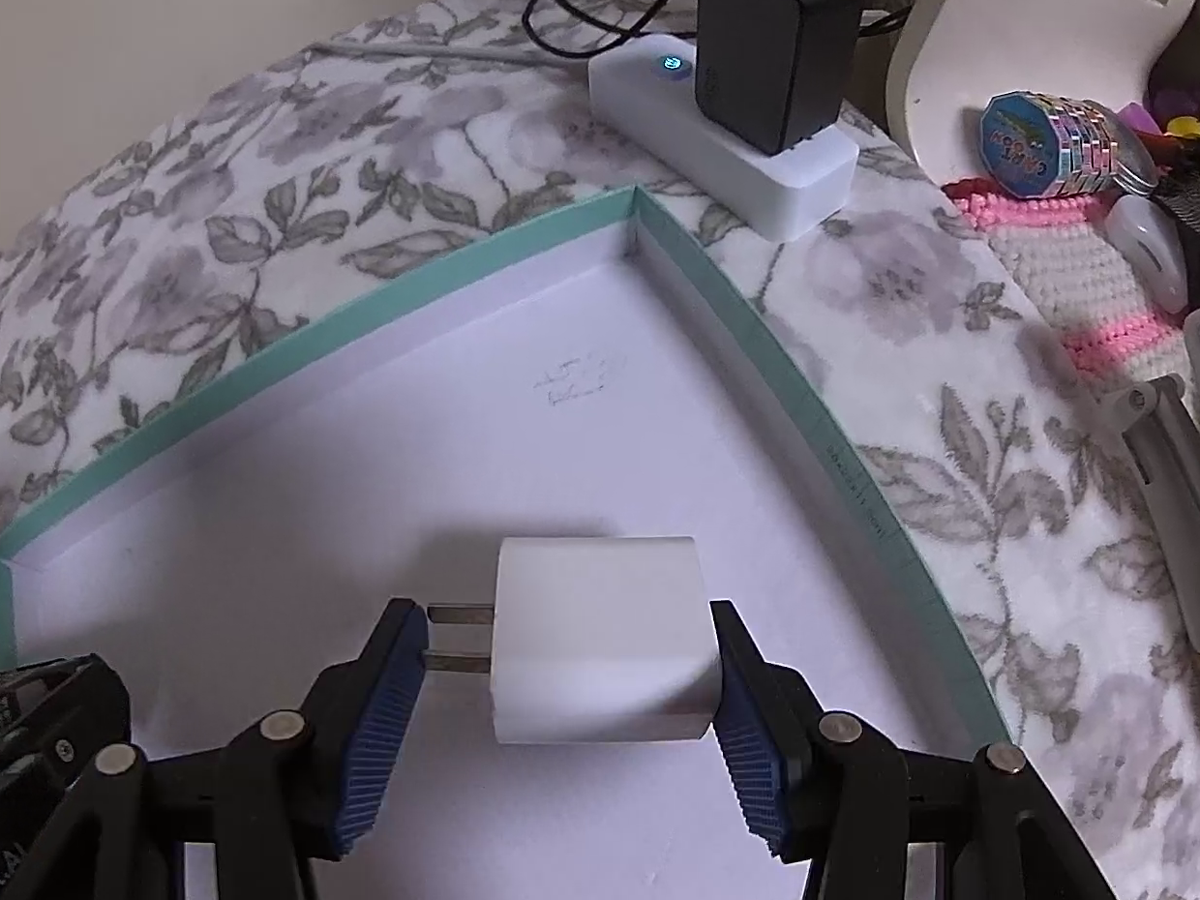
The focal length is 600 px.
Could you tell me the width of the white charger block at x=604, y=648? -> Maybe 39 mm.
